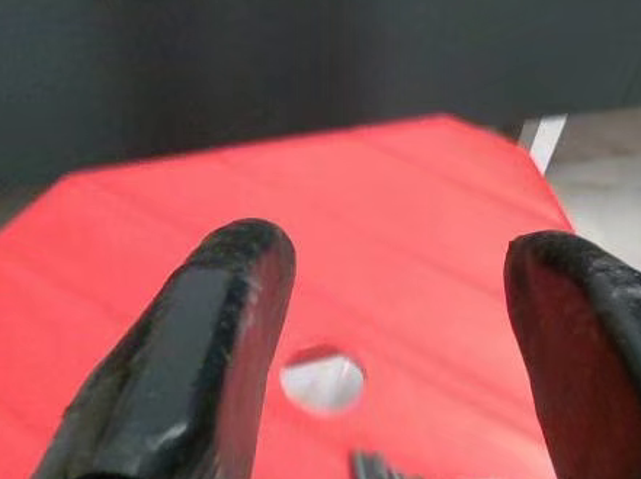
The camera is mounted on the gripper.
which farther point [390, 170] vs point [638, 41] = point [638, 41]
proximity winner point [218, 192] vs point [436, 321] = point [436, 321]
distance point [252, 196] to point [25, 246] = 4.0 in
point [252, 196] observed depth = 11.2 in
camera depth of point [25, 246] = 10.7 in
